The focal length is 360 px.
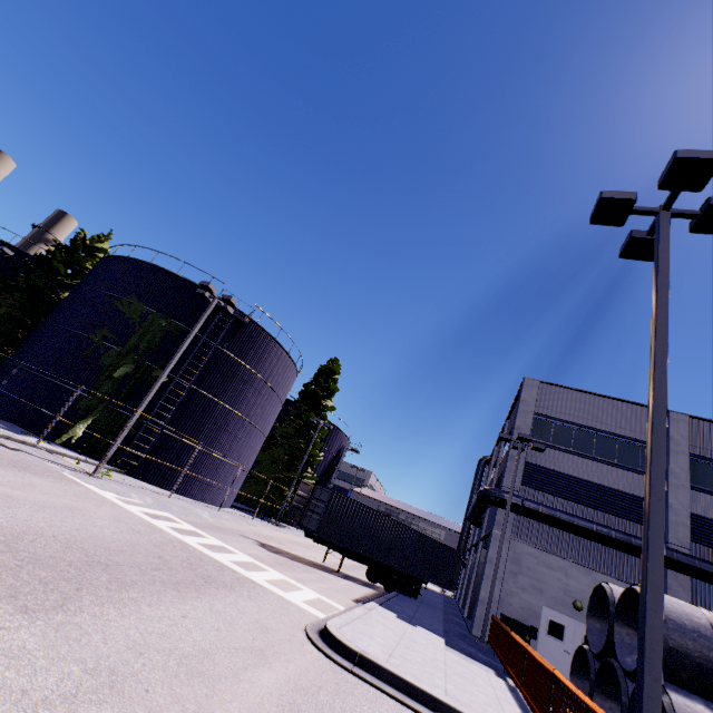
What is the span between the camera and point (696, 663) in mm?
7516

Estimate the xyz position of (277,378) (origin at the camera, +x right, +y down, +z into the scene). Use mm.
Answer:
(-6289, 1740, 28547)

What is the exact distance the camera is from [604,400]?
22.5 metres

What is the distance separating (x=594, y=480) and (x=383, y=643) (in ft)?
56.9

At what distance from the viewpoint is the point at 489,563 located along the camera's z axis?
1922cm

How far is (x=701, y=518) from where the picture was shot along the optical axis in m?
18.5

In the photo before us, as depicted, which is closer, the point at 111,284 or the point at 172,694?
the point at 172,694

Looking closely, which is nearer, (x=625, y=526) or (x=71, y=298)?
(x=625, y=526)

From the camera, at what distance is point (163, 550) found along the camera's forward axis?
938 cm

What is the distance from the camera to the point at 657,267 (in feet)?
21.5

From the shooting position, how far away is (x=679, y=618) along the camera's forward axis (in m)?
8.01

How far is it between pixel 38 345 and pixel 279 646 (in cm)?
2471

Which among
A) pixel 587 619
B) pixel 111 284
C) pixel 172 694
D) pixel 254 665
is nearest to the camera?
pixel 172 694

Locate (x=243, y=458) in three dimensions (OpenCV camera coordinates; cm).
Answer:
(-852, 768, 2688)

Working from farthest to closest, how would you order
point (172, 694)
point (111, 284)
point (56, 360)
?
point (111, 284) → point (56, 360) → point (172, 694)

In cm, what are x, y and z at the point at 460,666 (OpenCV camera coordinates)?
(288, 858, 986)

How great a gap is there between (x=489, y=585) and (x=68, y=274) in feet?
124

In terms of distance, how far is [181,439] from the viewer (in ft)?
72.7

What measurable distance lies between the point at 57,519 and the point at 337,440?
3747 centimetres

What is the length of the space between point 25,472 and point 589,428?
2683cm

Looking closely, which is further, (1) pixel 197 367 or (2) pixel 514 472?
(1) pixel 197 367

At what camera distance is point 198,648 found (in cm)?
527

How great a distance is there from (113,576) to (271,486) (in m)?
28.7
